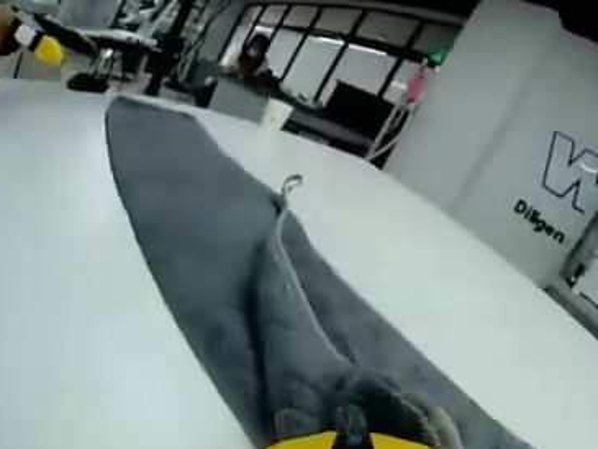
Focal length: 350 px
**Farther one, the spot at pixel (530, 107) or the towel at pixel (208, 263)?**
The spot at pixel (530, 107)

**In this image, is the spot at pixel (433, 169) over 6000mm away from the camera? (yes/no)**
No

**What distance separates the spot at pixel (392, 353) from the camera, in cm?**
23.1cm

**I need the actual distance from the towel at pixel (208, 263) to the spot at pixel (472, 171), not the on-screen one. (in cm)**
267.5cm

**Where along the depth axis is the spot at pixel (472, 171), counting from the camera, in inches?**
97.0in

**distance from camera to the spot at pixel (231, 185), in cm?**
39.0cm

